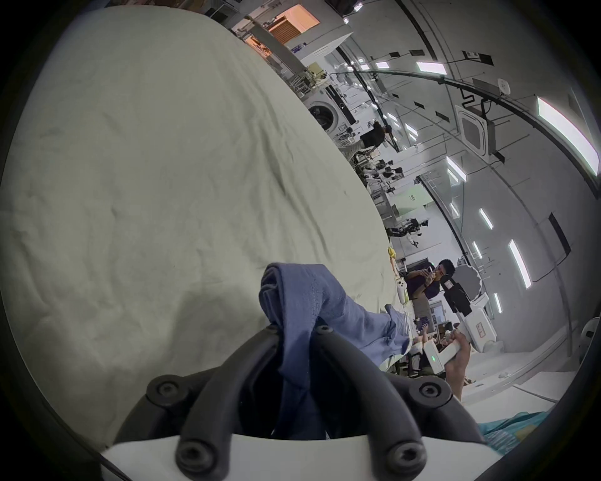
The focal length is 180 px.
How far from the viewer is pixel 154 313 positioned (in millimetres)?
74

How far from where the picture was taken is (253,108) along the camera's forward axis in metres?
0.242

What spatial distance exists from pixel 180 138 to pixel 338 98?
85.19 inches

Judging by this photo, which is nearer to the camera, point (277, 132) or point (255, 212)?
point (255, 212)

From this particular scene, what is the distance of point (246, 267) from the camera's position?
0.145m

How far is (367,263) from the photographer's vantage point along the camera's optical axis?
1.593ft

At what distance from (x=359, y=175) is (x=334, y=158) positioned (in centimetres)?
504.3

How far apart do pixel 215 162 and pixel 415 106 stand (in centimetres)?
1084.3

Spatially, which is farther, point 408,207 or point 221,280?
point 408,207

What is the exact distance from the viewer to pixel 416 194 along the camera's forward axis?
16.605 feet

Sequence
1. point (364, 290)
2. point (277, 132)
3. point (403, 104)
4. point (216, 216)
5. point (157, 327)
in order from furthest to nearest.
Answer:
point (403, 104) → point (364, 290) → point (277, 132) → point (216, 216) → point (157, 327)

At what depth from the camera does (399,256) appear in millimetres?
4944

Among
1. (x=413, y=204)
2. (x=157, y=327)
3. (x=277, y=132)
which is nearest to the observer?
(x=157, y=327)

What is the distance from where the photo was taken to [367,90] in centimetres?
584.1

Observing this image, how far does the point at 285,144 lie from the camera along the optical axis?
29.8 cm

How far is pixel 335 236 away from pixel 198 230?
26.7cm

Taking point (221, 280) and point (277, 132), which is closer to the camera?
point (221, 280)

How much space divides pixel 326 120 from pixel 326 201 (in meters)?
2.082

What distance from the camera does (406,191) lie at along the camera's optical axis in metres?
5.398

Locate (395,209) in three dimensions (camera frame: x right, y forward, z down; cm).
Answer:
(296.9, 502.4, -99.0)

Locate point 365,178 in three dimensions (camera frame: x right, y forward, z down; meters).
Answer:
(1.922, 4.898, -1.855)

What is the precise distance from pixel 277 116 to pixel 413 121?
9.691 metres

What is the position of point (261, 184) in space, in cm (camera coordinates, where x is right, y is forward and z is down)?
(-4.6, 19.7, -6.5)
